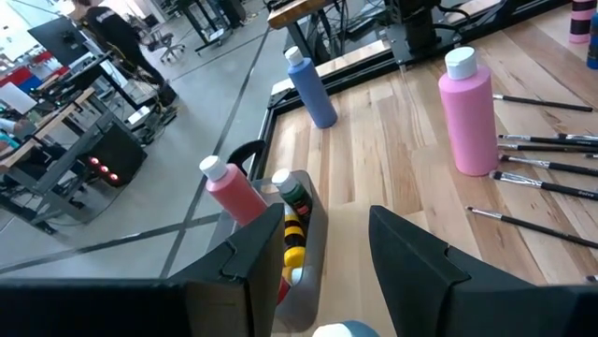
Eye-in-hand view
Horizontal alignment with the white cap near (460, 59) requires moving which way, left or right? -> right
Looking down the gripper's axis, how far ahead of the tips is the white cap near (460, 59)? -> 224 mm
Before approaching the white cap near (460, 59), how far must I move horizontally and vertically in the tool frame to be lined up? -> right 148 mm, up 58 mm
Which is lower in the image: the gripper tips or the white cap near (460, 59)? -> the gripper tips
